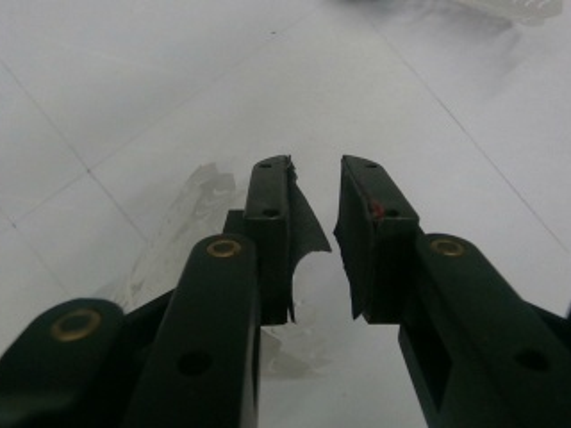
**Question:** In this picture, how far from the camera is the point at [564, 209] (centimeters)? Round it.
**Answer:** Depth: 15 cm.

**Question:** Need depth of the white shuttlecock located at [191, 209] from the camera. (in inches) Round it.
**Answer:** Looks like 5 in.

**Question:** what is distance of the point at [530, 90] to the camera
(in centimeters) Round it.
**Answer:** Roughly 16 cm.

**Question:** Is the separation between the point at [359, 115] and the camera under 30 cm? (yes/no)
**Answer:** yes

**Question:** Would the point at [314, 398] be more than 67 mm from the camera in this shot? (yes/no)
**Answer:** yes

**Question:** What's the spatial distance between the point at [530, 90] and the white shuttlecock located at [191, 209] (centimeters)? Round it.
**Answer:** Roughly 15 cm in a straight line.

